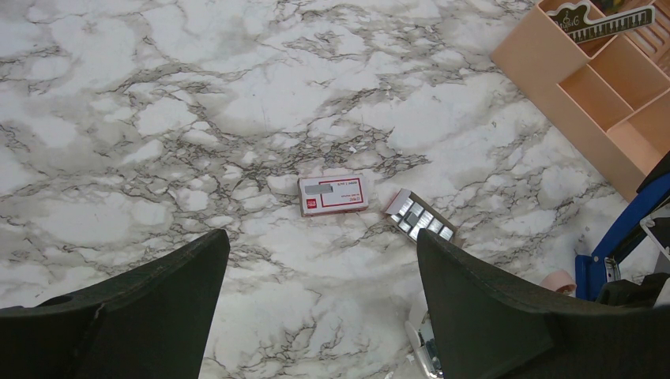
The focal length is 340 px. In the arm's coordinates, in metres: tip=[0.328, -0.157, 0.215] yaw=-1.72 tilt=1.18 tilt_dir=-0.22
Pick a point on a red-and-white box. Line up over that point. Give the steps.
Red-and-white box: pixel (331, 193)
Going straight down, the gripper lands at: (294, 273)
Error right in the image ≈ 0.033 m
Error up in the image ≈ 0.077 m
Image right, in the arm's axes = (cos(yaw), sin(yaw)) = (cos(-1.72), sin(-1.72)) = (-0.149, -0.989)
Image up, in the arm's axes = (-sin(yaw), cos(yaw)) = (0.989, -0.149)
Move = error right · image right + error up · image up = 0.033 · (-0.149, -0.989) + 0.077 · (0.989, -0.149) = (0.071, -0.044) m
New position = tip + move = (0.328, -0.157) + (0.071, -0.044) = (0.399, -0.201) m
Distance to move = √(0.071² + (-0.044)²) = 0.084 m
Lined up before moving (within 0.02 m)? 0.084 ≥ 0.02, so no
